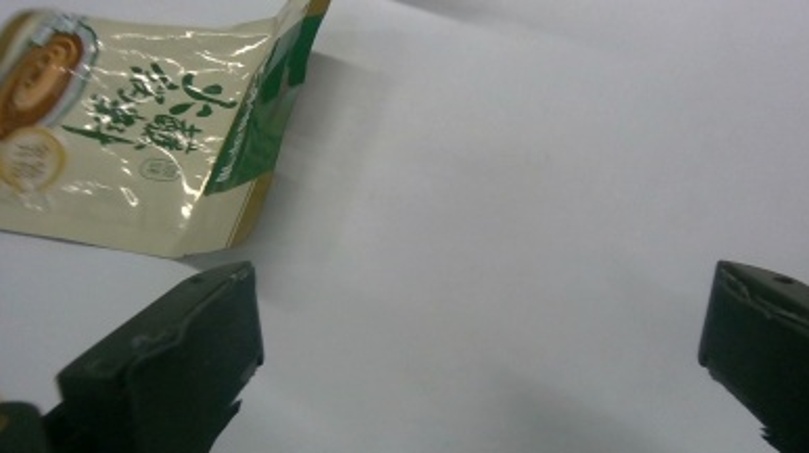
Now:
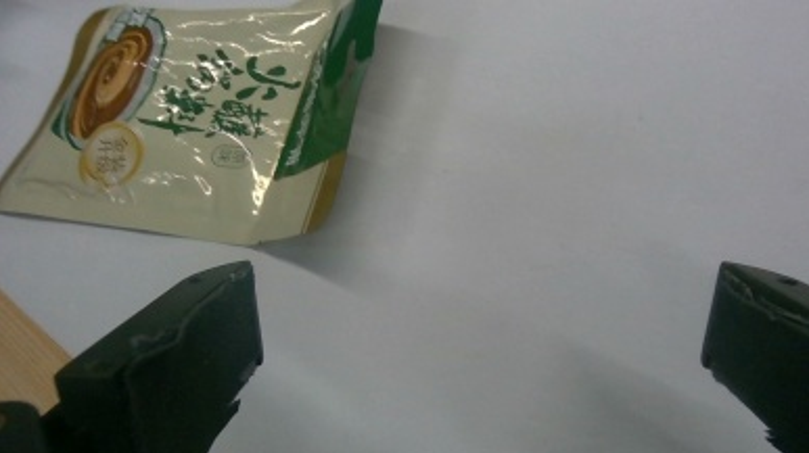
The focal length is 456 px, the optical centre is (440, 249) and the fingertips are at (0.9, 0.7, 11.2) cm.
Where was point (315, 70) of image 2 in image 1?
[250, 92]
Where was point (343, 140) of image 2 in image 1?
[272, 161]
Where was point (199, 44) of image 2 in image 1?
[134, 57]
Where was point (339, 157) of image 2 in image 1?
[267, 176]
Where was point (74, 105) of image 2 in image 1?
out of view
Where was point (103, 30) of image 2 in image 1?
[28, 32]
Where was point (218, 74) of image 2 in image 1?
[152, 87]
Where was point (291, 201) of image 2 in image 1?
[219, 216]
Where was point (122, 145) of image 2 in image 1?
[42, 151]
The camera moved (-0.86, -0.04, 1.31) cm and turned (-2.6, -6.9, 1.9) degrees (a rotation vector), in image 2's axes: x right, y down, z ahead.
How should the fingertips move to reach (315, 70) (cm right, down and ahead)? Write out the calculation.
Same point in image 1: (250, 92)
Lens distortion: small, but the point shifts too little to triangulate reliably
Depth by eye ≈ 18.9 cm
Right of the camera = (x − centre x) × depth / focal length = (315 − 440) × 18.9 / 456 = -5.2 cm
Down from the camera = (y − centre y) × depth / focal length = (70 − 249) × 18.9 / 456 = -7.4 cm
From the fingertips = (right, down, depth) − fingertips = (-5.2, -7.4, 18.9) − (0.9, 0.7, 11.2) = (-6.1, -8.1, 7.7) cm
Would the fingertips close on that exact spot? no
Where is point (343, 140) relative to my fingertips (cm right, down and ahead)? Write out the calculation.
Same point in image 1: (272, 161)
Lens distortion: small, but the point shifts too little to triangulate reliably
Depth by eye ≈ 14.5 cm
Right of the camera = (x − centre x) × depth / focal length = (343 − 440) × 14.5 / 456 = -3.1 cm
Down from the camera = (y − centre y) × depth / focal length = (140 − 249) × 14.5 / 456 = -3.5 cm
From the fingertips = (right, down, depth) − fingertips = (-3.1, -3.5, 14.5) − (0.9, 0.7, 11.2) = (-4.0, -4.2, 3.3) cm
Would the fingertips close on that exact spot? no
